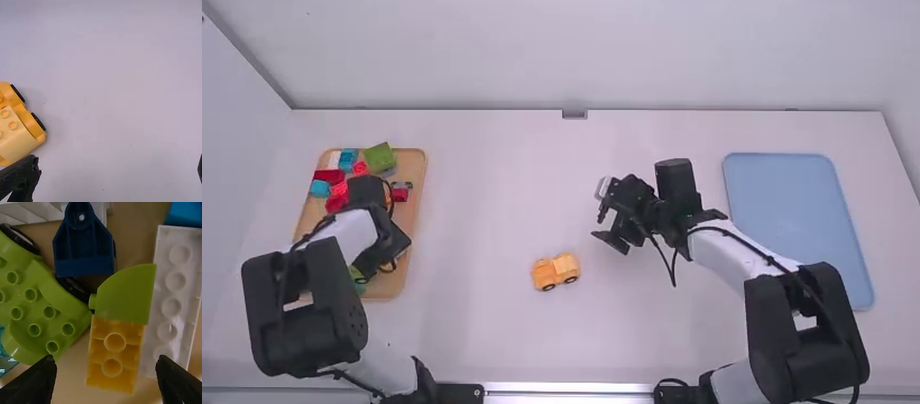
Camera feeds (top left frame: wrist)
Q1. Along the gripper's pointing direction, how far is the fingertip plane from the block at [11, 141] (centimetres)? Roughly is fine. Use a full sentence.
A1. Depth-wise, along the approach, the block at [11, 141] lies in front of the fingers by 6 cm.

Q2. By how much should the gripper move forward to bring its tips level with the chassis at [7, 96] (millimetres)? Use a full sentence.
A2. Along the tool axis, the chassis at [7, 96] sits beyond the tool tip by 103 mm.

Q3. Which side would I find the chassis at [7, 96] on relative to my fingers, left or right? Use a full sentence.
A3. The chassis at [7, 96] lies to the gripper's left.

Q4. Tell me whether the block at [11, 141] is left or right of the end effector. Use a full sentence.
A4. In this image, the block at [11, 141] sits on the gripper's left.

